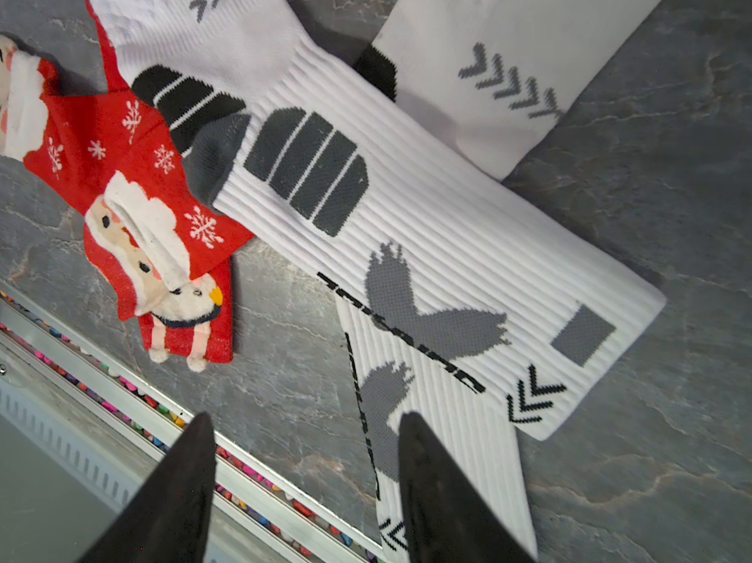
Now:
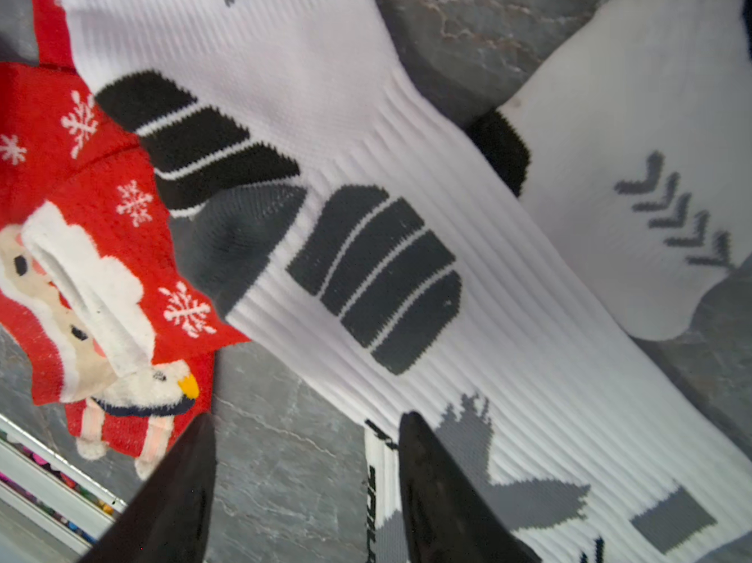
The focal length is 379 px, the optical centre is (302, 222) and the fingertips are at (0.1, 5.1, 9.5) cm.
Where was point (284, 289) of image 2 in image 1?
[245, 180]
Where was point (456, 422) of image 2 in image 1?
[380, 265]
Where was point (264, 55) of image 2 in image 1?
[220, 44]
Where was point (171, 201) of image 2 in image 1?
[180, 146]
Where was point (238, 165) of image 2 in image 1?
[210, 110]
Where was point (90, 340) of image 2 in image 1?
[151, 270]
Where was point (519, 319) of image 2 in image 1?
[410, 182]
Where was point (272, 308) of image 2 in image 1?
[241, 195]
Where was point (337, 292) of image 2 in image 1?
[283, 183]
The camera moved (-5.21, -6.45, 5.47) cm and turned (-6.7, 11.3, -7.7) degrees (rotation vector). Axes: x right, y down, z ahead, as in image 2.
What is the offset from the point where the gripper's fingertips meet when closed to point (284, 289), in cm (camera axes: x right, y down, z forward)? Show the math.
Same point in image 1: (245, 180)
Lens distortion: small
Corrected for the turn = (245, 180) rotated by (6.7, -11.3, 7.7) degrees = (173, 118)
Parallax in y = 118 - 289 = -171 px
Pixels from centre = 118 - 222 = -104 px
Depth = (focal length * move down - pixels from centre * move ahead) / parallax = (379 * (-6.45) - (-104) * 5.47) / (-171) = (-2444.55 - (-568.88)) / (-171) = -1875.67 / (-171) = 11.0 cm
Right of the camera = (x - centre x) * depth / focal length = (284 - 302) * 11.0 / 379 = -0.5 cm
Down from the camera = (y - centre y) * depth / focal length = (289 - 222) * 11.0 / 379 = 1.9 cm
From the fingertips = (right, down, depth) - fingertips = (-0.5, 1.9, 11.0) - (0.1, 5.1, 9.5) = (-0.6, -3.2, 1.5) cm
Between the fingers? no
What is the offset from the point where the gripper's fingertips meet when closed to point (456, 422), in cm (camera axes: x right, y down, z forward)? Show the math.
Same point in image 1: (380, 265)
Lens distortion: small
Corrected for the turn = (380, 265) rotated by (6.7, -11.3, 7.7) degrees = (301, 225)
Parallax in y = 225 - 422 = -197 px
Pixels from centre = 225 - 222 = 3 px
Depth = (focal length * move down - pixels from centre * move ahead) / parallax = (379 * (-6.45) - 3 * 5.47) / (-197) = (-2444.55 - 16.41) / (-197) = -2460.96 / (-197) = 12.5 cm
Right of the camera ~ 5.1 cm
Down from the camera ~ 6.2 cm
From the fingertips = (right, down, depth) - fingertips = (5.1, 6.2, 12.5) - (0.1, 5.1, 9.5) = (5.0, 1.1, 3.0) cm
Between the fingers? no
